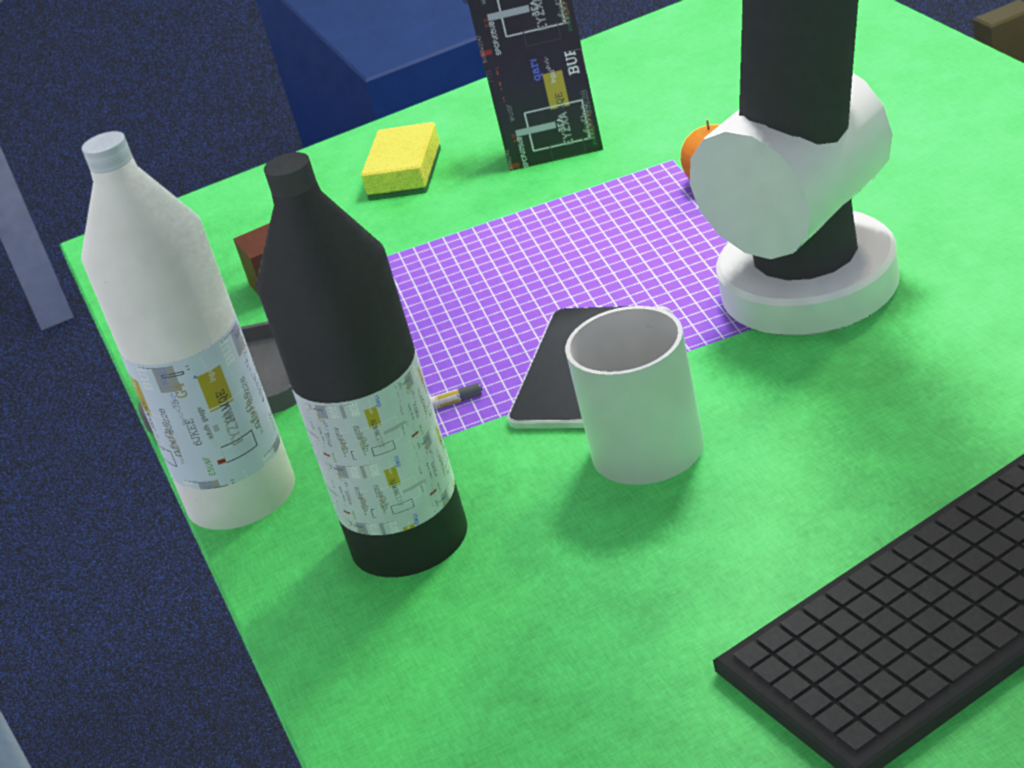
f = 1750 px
- I'm trying to tell which is farther from the camera, the sponge at (401, 161) or the mug at (636, 403).
- the sponge
- In the actual world, point (258, 393) is how far from the bottle at (356, 378)? (Unit: meters)
- 0.18 m
- Is the bottle at (356, 378) nearer to the camera than point (438, 311), or the other way round?
- the bottle at (356, 378)
- Camera-to-point (258, 393) range? (Unit: meters)
- 1.31 m
- In three-dimensional space, how far apart are the sponge at (401, 161) and point (438, 311)? (Unit: meters)
- 0.25 m
